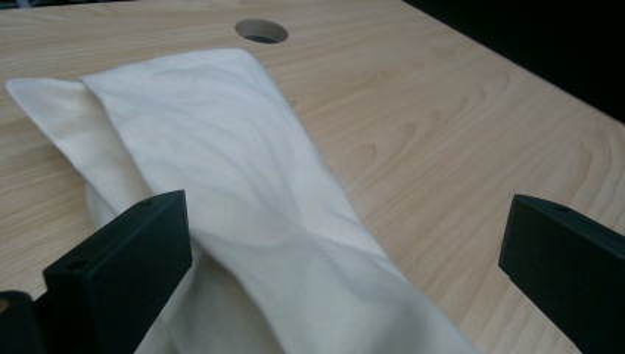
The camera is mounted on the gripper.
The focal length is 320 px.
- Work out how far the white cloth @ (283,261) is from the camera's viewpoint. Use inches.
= 5.0
